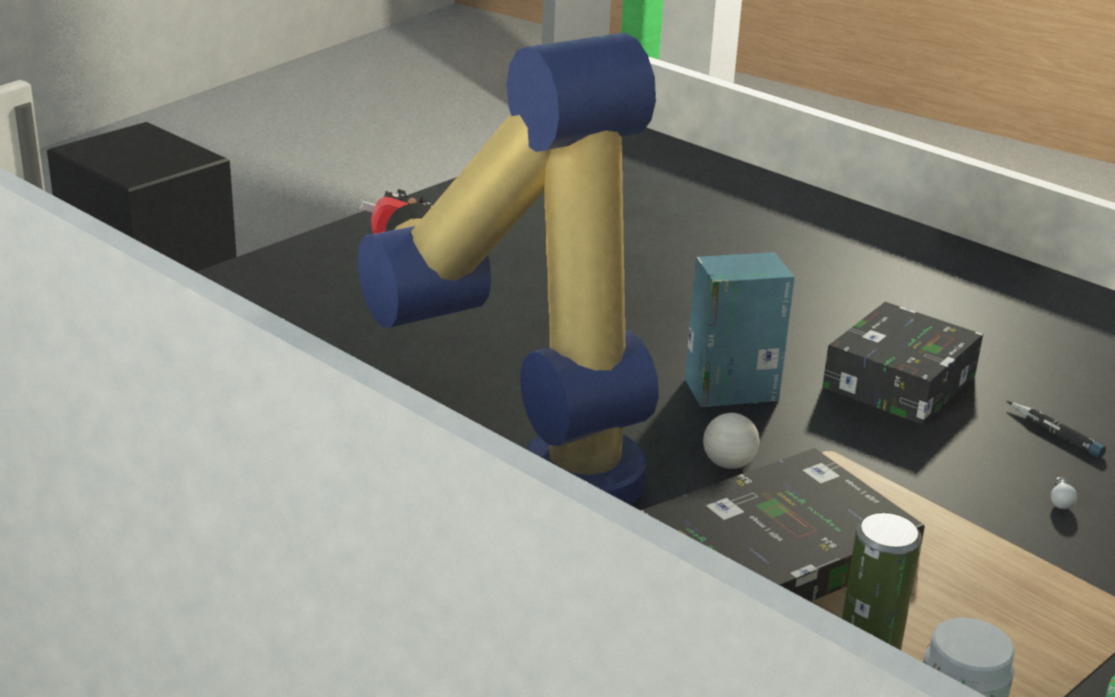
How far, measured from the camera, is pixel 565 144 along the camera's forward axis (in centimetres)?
135.2

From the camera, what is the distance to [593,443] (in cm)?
147.4

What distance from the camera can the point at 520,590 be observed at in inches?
38.67

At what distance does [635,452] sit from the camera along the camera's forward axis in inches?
60.15

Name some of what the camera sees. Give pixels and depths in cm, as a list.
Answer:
- bulb (1063,494): 151.7 cm
- jar (973,655): 115.5 cm

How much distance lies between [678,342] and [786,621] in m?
0.989

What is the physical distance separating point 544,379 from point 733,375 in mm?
296

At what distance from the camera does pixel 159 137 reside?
3008 millimetres

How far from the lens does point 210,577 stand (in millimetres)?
1270

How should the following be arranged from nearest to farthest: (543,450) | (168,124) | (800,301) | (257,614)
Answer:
(257,614) → (543,450) → (800,301) → (168,124)

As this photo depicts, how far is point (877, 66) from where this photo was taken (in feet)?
15.700

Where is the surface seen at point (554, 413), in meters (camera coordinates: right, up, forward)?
(-0.003, -0.061, 1.448)

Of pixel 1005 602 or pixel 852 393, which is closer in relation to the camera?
pixel 1005 602

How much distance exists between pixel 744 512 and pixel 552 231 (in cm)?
32.0

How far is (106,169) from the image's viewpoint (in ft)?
9.375

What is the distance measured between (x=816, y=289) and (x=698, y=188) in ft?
1.110

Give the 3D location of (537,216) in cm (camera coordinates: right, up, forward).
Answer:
(-2.7, 18.1, 210.7)

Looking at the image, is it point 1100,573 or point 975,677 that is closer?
point 975,677
